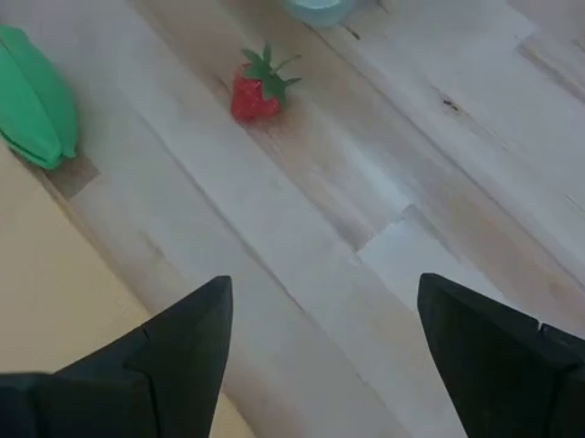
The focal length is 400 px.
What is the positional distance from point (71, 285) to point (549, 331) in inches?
9.38

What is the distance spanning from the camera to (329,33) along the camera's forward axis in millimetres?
255

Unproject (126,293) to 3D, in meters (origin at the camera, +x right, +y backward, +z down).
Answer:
(-0.095, -0.225, 0.043)

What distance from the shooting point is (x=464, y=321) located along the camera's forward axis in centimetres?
8.2

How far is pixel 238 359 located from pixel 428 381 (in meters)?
0.105

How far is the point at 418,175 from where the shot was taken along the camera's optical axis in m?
0.232

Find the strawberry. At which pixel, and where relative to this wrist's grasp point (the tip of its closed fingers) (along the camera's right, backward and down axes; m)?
[254,95], offset (-0.032, -0.116, -0.089)

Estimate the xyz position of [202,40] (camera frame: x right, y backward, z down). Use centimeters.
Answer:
(-6.0, -26.4, -12.0)

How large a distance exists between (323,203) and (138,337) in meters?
0.175

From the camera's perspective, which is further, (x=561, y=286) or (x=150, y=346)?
(x=561, y=286)

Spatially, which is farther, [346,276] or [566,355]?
[346,276]

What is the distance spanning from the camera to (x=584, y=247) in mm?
215

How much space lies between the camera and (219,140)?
25.0cm

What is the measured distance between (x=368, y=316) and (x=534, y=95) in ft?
0.536

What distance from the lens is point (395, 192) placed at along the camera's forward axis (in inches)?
9.12

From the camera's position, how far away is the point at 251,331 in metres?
0.226

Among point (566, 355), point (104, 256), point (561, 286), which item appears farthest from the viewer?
point (104, 256)

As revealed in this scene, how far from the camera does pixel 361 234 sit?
0.753 ft
